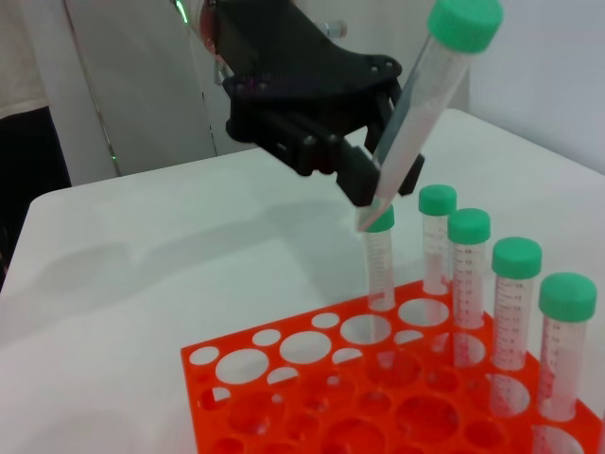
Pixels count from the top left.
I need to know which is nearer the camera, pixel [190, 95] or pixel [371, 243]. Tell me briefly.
Pixel [371, 243], it seems.
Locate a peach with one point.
I'd need a view that shows the peach, and this one doesn't.
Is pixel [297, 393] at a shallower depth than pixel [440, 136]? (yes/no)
yes
